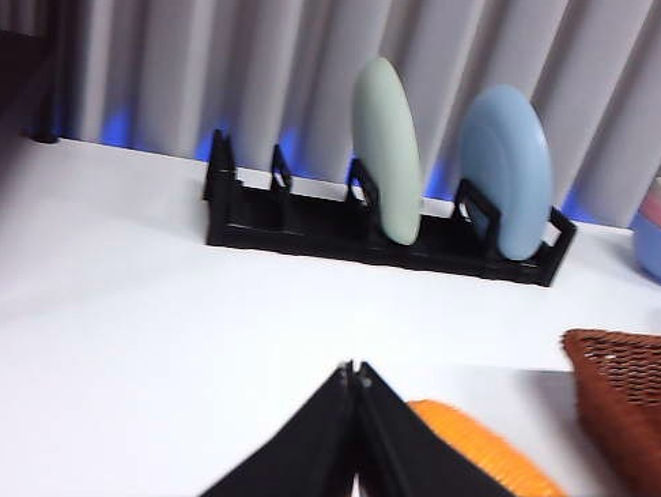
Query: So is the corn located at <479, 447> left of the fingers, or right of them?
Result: Hmm, right.
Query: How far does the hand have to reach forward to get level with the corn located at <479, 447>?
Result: Estimated 195 mm.
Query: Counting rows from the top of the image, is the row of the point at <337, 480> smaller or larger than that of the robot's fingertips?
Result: The row number is larger for the point at <337, 480>.
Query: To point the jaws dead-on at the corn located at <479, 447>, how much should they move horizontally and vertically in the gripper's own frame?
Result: Move 75 mm to the right and 166 mm down.
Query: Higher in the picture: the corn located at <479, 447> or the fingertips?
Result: The fingertips are higher in the picture.
